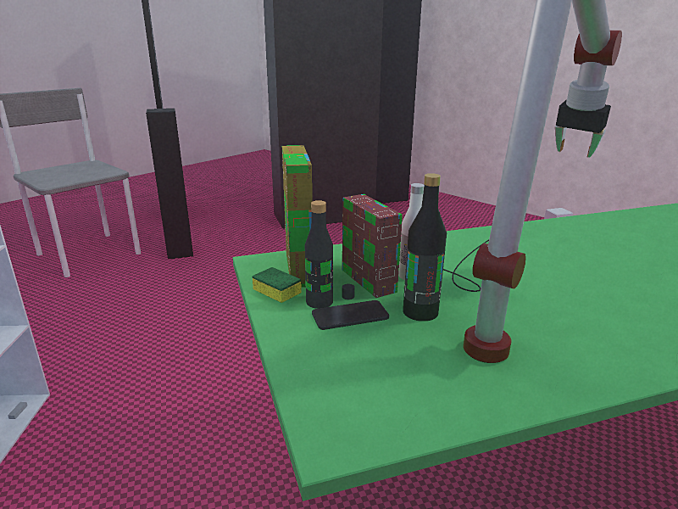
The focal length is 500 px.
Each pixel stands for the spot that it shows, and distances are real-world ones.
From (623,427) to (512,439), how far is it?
1.08m

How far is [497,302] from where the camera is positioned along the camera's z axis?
34.32 inches

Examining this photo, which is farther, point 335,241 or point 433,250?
point 335,241

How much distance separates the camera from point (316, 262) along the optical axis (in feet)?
3.39

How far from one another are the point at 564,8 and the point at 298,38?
221.4 cm

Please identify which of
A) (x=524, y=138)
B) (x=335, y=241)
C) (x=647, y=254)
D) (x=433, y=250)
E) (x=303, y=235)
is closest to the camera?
(x=524, y=138)

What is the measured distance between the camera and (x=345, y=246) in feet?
3.97

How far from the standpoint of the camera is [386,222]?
41.61 inches

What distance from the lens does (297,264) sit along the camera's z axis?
114.1 cm

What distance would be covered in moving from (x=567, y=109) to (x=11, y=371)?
5.985 feet

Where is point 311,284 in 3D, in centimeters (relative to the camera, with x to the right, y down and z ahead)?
(-5.9, 6.4, 106.1)

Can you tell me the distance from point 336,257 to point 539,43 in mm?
730

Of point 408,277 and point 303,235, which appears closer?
point 408,277

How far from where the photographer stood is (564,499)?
4.415 ft

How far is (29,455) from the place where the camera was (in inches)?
57.87

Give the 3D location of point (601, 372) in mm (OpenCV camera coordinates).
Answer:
(468, 211, 886)

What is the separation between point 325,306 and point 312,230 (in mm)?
175

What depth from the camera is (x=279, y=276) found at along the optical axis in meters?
1.14

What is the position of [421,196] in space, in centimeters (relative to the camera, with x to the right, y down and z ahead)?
(18.8, -13.2, 113.0)

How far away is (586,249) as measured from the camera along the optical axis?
1.38 meters

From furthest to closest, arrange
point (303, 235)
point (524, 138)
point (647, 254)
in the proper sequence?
point (647, 254) → point (303, 235) → point (524, 138)

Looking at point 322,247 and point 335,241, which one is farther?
point 335,241

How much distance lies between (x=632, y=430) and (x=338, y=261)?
1.11m
